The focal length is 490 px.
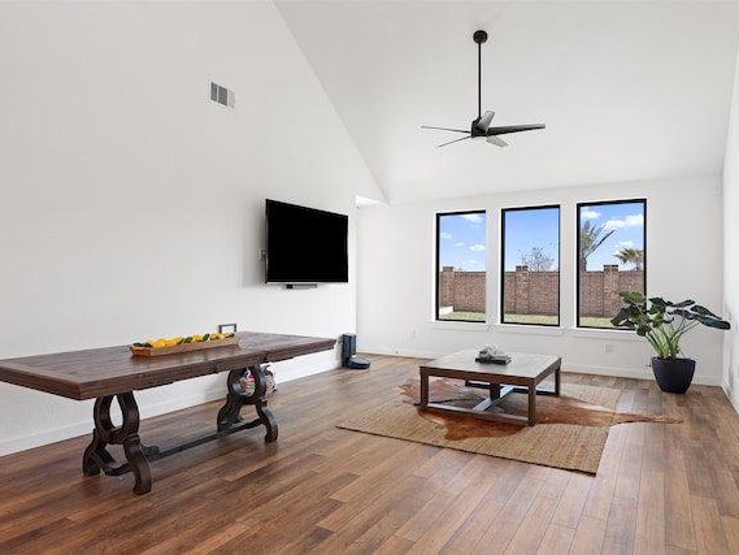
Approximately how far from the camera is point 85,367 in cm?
264

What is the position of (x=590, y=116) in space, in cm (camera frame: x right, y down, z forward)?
(236, -173, 533)

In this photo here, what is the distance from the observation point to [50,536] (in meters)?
2.20

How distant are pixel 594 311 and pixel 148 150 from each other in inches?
216

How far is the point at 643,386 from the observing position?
18.0ft

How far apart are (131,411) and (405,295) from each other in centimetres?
524

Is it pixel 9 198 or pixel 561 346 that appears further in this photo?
pixel 561 346

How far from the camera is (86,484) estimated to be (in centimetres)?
278

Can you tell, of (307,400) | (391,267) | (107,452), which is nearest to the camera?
(107,452)

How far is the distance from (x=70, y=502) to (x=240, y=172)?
3.33m

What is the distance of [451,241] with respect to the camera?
294 inches

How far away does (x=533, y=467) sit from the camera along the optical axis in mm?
3093

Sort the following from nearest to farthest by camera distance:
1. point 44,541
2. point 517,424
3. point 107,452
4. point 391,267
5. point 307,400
point 44,541, point 107,452, point 517,424, point 307,400, point 391,267

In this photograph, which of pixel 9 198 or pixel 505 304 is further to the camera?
pixel 505 304

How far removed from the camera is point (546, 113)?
5454 millimetres

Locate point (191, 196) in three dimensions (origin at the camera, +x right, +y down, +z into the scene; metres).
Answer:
(-1.62, -0.73, 4.45)

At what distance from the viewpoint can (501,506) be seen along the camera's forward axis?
2540 mm

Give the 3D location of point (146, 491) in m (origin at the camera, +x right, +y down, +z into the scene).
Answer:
(-1.21, 1.16, 2.65)

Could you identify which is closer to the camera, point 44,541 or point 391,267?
point 44,541

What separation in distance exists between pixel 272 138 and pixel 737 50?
4.38 metres

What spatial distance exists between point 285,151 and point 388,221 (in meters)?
2.61

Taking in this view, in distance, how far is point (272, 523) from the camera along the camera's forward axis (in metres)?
2.33

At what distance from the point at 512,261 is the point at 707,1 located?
143 inches
